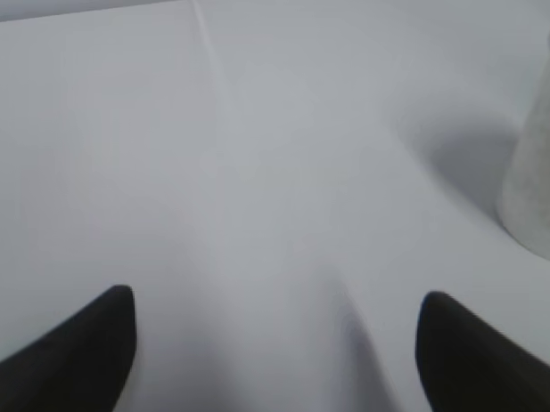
Q1. Distance of the cup seen at (536, 195) from the lens, in cm? Number only.
A1. 17.1

Q2. quick q: the spot at pixel (543, 391) under 10 cm from the cam? Answer yes or no.
A2. yes

Q3. Which of the spot at pixel (470, 400) and the spot at pixel (217, 177) is at the front, depth-wise?
A3. spot at pixel (470, 400)

Q4. Tell me the distance from the camera to the spot at pixel (383, 211). Give it in cm. Number only.
A4. 20.5

